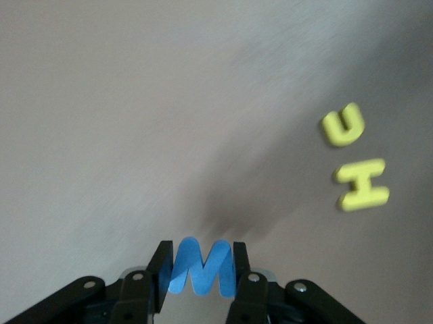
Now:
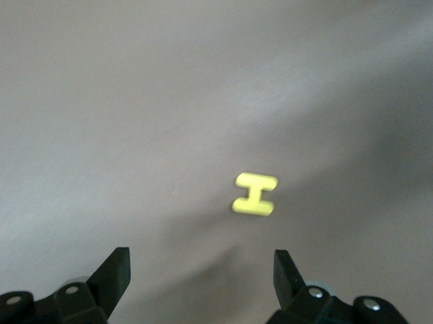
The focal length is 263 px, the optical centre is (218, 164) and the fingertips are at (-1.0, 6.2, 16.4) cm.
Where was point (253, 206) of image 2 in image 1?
[365, 198]
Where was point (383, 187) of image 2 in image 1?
out of view
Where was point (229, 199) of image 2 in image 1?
[334, 199]
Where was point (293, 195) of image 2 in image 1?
[406, 169]
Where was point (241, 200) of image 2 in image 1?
[351, 196]
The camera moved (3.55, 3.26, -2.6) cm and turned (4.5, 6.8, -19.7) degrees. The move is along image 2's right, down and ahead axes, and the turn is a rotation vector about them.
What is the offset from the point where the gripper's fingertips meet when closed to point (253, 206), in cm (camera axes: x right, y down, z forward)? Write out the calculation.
Same point in image 1: (365, 198)
Lens distortion: small
Without the rotation = (365, 198) rotated by (-4.5, -6.8, 19.7) degrees = (307, 258)
Disparity in x = 307 - 253 = 54 px
Pixels from centre = 307 - 218 = 89 px
Depth = (focal length × move right - pixels from centre × move ahead) / disparity = (263 × 3.55 - 89 × (-2.6)) / 54 = (933.65 - (-231.4)) / 54 = 1165.05 / 54 = 21.6 cm
Right of the camera = (x - centre x) × depth / focal length = (253 - 218) × 21.6 / 263 = 2.9 cm
Down from the camera = (y - centre y) × depth / focal length = (206 - 164) × 21.6 / 263 = 3.4 cm
From the fingertips = (right, down, depth) - fingertips = (2.9, 3.4, 21.6) - (-1.0, 6.2, 16.4) = (3.9, -2.8, 5.2) cm
Between the fingers? no
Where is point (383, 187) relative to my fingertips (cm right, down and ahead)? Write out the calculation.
Same point in image 1: out of view, so can't triangulate
Estimated depth ≈ 22.3 cm
Right of the camera = (x - centre x) × depth / focal length = (383 - 218) × 22.3 / 263 = 14.0 cm
Down from the camera = (y - centre y) × depth / focal length = (187 - 164) × 22.3 / 263 = 2.0 cm
From the fingertips = (right, down, depth) - fingertips = (14.0, 2.0, 22.3) - (-1.0, 6.2, 16.4) = (15.0, -4.2, 5.9) cm
Between the fingers? no
